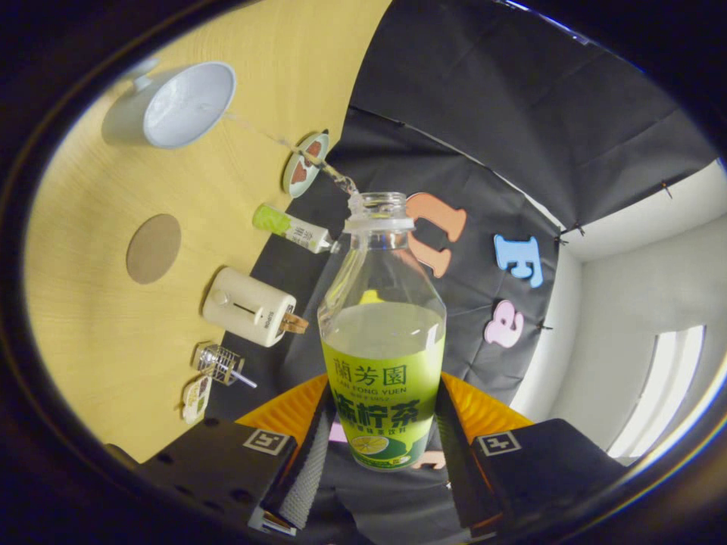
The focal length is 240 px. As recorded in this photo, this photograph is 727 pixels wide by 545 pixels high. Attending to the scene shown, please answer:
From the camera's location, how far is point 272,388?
669mm

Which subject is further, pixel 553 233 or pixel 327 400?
pixel 553 233

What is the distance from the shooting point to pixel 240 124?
26.0 cm

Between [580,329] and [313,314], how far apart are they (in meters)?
2.043

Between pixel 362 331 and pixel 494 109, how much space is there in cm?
102.2

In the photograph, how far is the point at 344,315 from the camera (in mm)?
104

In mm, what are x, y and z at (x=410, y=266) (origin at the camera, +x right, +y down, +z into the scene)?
(21, -3, 109)

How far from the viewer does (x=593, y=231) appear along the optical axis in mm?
1004

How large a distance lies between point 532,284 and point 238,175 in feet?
4.199

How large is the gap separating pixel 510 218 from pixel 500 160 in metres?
0.325

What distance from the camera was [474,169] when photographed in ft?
2.999

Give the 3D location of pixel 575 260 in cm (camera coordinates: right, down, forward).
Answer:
(158.9, -11.5, 131.5)

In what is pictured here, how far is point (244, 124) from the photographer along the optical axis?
0.271 meters

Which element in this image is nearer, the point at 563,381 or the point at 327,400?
the point at 327,400

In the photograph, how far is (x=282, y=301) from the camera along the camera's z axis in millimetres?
507

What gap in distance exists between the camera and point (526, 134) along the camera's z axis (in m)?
0.658

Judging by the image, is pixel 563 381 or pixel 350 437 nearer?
pixel 350 437

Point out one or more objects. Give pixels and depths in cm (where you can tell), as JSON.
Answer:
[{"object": "small round dish", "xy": [304, 163], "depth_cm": 61.1}, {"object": "small green-capped tube", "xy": [291, 227], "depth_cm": 55.6}, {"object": "white cup", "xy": [179, 105]}, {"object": "small packet", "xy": [196, 397]}, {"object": "round brown coaster", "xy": [153, 248]}, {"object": "cream-coloured box", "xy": [249, 307], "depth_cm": 45.9}]
